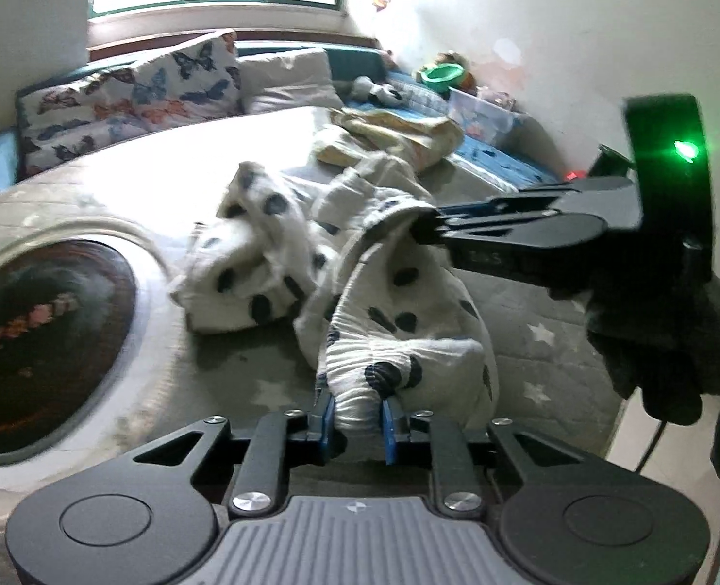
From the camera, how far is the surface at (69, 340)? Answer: 0.197 m
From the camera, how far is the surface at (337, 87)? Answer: 1.984 m
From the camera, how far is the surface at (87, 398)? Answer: 0.170 m
